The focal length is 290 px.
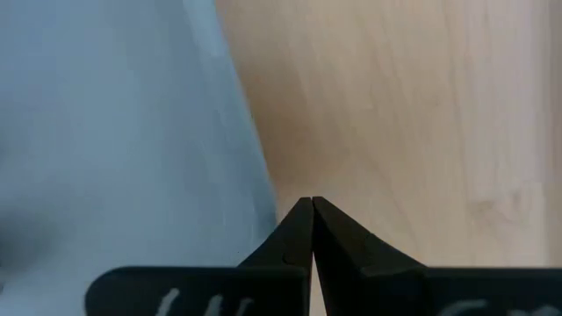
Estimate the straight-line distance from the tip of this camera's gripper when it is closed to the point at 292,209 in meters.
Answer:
0.018

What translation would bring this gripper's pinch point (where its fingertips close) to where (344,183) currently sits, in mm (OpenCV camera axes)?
(18, -8, 21)

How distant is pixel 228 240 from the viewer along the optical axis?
128 mm

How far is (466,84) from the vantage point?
0.414 feet

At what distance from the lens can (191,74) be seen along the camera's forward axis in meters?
0.113

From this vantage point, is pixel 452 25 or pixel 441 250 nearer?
pixel 452 25

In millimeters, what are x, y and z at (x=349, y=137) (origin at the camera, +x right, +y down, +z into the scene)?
(30, -10, 126)

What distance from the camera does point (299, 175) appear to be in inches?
5.01

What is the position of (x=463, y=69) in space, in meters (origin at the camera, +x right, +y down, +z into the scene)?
(0.080, -0.040, 0.125)

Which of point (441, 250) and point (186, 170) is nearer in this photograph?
point (186, 170)

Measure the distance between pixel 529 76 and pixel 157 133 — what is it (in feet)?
0.547

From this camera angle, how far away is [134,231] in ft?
0.403

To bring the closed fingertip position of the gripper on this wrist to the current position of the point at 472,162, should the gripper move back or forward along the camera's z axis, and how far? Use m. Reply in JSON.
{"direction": "forward", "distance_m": 0.025}

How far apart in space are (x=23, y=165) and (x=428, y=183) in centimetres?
17.4

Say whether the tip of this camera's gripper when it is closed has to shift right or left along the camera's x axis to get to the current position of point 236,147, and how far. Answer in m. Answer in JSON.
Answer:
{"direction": "left", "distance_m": 0.030}

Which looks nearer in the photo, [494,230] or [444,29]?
[444,29]

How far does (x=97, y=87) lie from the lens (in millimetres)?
110

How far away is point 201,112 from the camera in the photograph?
117mm

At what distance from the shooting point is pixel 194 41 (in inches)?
4.36

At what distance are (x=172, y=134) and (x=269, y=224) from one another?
2.24 inches

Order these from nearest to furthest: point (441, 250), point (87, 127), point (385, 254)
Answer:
point (385, 254) → point (87, 127) → point (441, 250)

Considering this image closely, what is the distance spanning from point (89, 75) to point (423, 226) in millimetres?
161

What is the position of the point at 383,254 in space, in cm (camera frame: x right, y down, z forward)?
(2.2, 2.1, 6.3)

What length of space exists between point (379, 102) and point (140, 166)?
0.348ft

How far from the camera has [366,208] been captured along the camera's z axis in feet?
0.438

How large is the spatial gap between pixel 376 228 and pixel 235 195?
6.9 cm

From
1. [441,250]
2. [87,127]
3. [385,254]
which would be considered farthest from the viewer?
[441,250]
